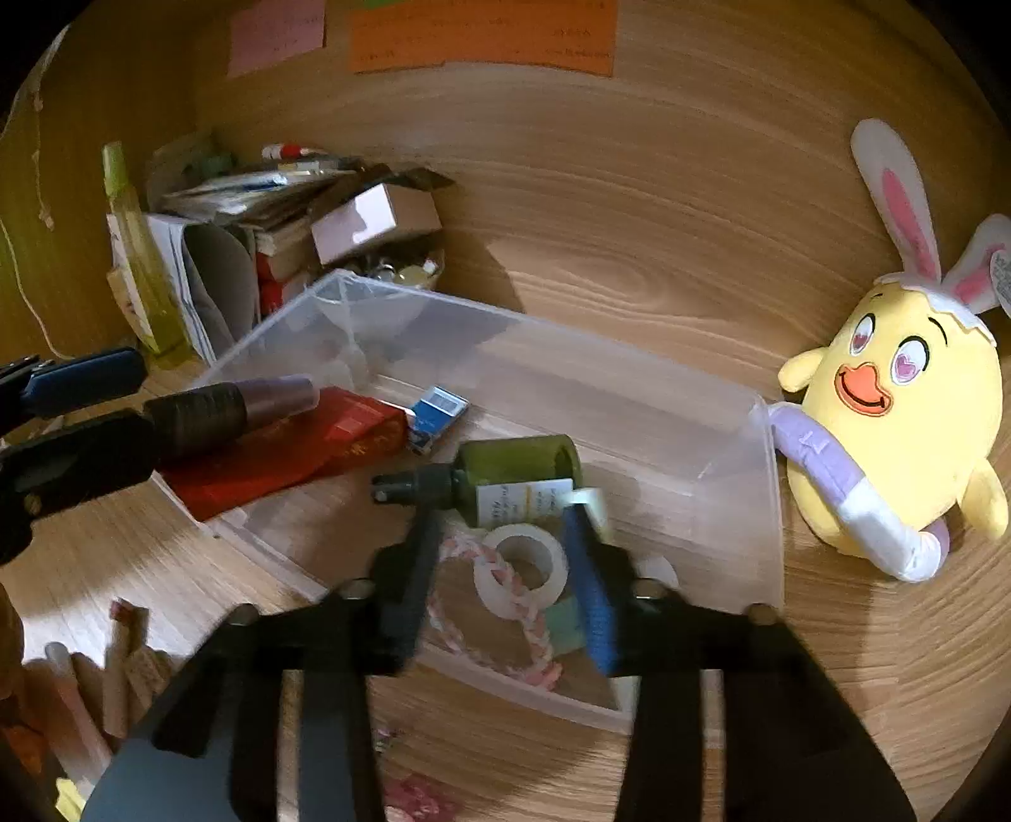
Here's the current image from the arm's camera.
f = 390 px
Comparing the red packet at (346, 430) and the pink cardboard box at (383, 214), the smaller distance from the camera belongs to the red packet.
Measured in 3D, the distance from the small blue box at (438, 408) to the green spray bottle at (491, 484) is 8.6 cm.
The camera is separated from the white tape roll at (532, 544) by 16.1 cm.
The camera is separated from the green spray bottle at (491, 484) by 16.1 cm.
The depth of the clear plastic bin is 21.1 cm.
